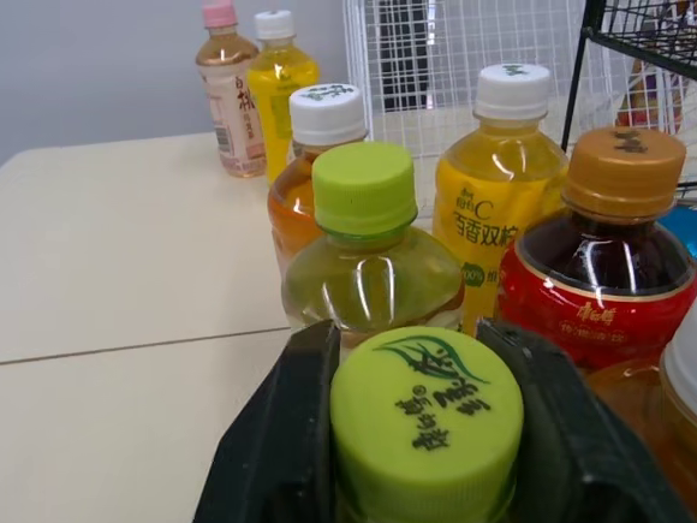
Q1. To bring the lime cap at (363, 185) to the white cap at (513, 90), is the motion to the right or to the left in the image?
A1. Right

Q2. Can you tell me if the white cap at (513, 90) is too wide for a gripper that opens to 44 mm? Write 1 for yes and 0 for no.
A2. 0

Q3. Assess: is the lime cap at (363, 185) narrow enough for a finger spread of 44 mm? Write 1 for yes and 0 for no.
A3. 1

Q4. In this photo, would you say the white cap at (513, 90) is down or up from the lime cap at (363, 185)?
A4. Up

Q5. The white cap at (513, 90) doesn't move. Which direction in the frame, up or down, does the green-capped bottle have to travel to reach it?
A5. Up

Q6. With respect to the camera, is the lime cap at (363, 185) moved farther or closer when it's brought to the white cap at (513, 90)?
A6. Farther

